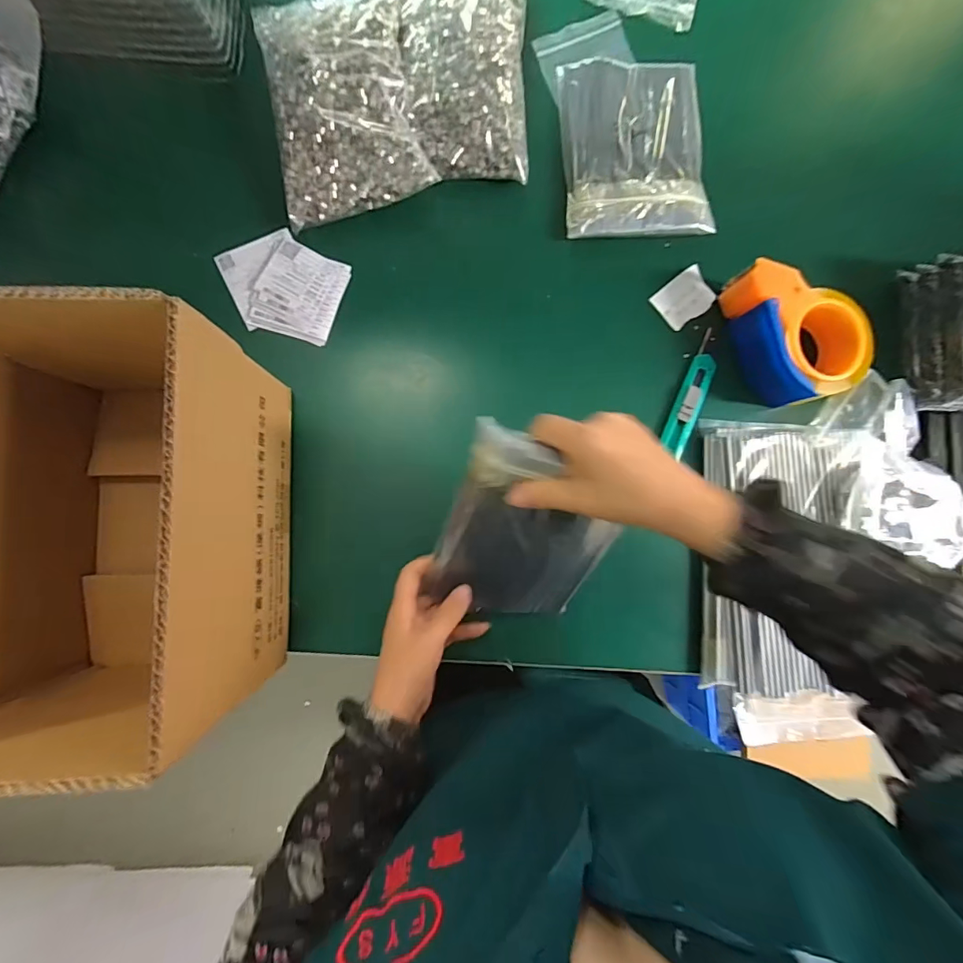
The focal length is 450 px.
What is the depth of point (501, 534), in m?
0.344
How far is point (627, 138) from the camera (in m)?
0.454
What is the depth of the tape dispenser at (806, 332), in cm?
44.0
